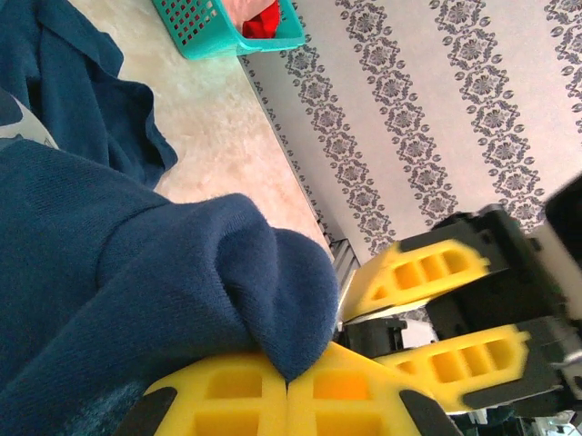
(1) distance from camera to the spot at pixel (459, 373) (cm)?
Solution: 13.7 centimeters
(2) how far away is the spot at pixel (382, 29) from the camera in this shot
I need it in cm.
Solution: 60.5 centimeters
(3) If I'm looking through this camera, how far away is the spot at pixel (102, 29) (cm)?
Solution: 39.5 centimeters
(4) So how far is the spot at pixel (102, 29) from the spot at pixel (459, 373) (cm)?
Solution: 46.3 centimeters
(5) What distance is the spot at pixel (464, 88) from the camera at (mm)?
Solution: 592 millimeters
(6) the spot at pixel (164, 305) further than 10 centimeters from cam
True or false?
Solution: false
